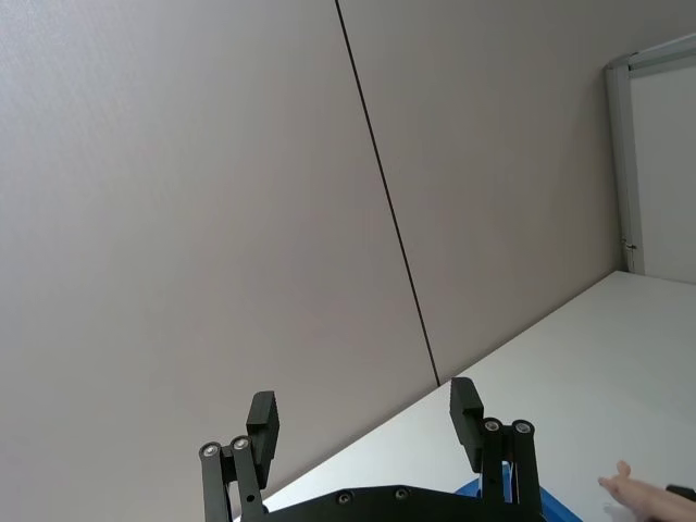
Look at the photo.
Question: Please compare pixel (69, 248) and pixel (274, 140) and say which is nearer to the camera.
Answer: pixel (69, 248)

Question: From the camera, how far is pixel (77, 488)? A rough figure will do.
Answer: 422 millimetres

Question: Order pixel (523, 258) and pixel (58, 445) by distance to the camera: which is closest?
Answer: pixel (58, 445)

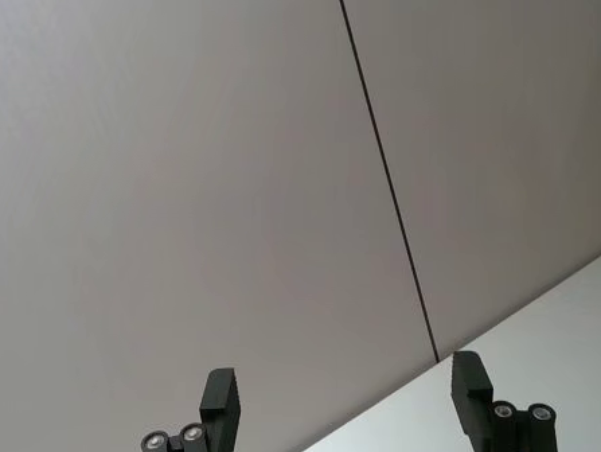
Question: Please compare pixel (477, 378) and pixel (510, 343) and say which is nearer to the camera.
Answer: pixel (477, 378)

Question: From the camera, how far is pixel (568, 73)? A rough figure will do.
Answer: 618 millimetres

Question: Order pixel (409, 110) and pixel (116, 34) by distance to the camera: which is closest?
Answer: pixel (116, 34)

